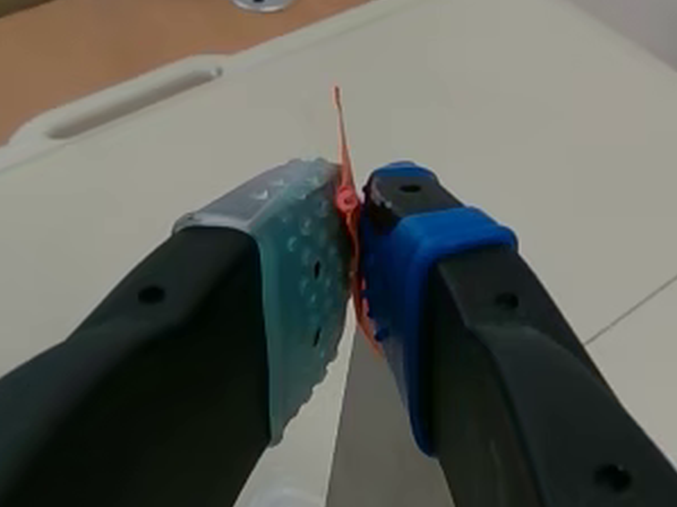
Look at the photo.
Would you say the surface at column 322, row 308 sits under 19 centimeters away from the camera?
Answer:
yes
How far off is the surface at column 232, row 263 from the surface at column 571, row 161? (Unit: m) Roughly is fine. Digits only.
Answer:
0.39
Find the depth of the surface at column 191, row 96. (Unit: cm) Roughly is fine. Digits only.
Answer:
50
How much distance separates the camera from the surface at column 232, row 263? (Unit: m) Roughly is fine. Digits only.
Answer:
0.10
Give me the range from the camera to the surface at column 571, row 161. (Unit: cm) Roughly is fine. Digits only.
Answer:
46
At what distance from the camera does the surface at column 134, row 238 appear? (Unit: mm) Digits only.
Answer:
432
